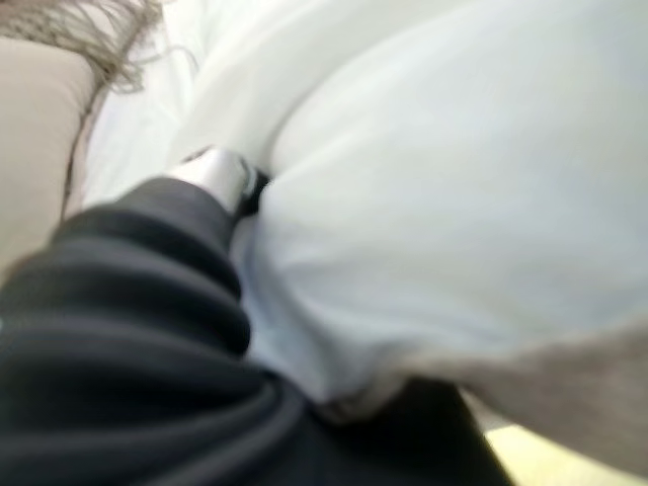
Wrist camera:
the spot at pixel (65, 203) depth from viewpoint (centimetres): 54.5
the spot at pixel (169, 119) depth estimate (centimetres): 61.8
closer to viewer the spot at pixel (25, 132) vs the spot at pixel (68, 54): spot at pixel (25, 132)
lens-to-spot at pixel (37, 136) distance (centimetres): 59.8
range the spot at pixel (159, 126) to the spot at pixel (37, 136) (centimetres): 21.2
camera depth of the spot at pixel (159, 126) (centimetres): 61.4
